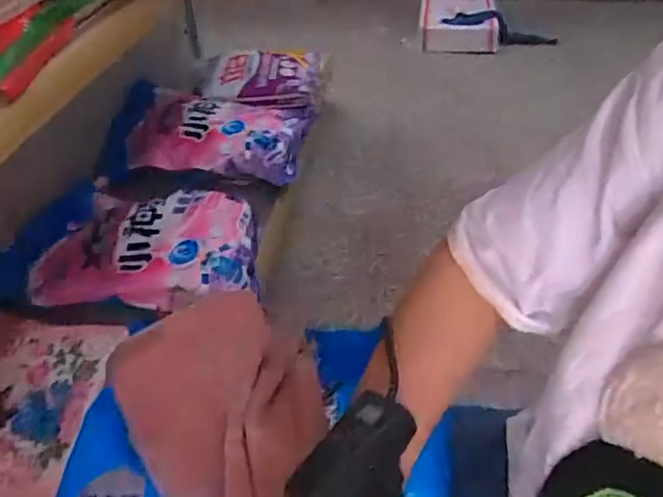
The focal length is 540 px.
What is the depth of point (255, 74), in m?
1.335
